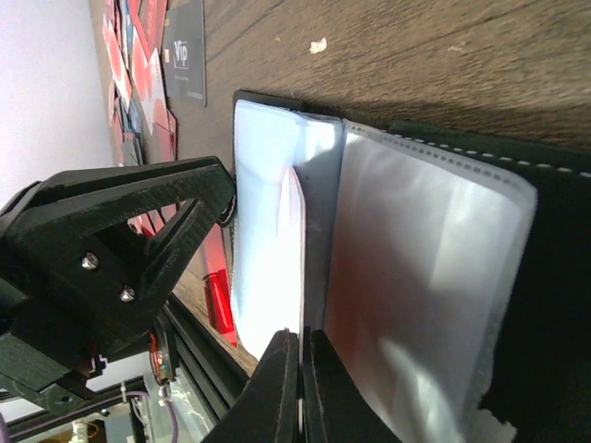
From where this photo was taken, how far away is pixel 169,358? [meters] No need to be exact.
0.39 meters.

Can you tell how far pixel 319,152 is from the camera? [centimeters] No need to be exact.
10 centimeters.

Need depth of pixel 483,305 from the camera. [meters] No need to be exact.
0.06 meters.

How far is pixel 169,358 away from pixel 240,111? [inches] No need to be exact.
13 inches.

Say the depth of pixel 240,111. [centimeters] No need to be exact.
14 centimeters.

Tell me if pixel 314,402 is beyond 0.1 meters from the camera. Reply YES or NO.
NO.

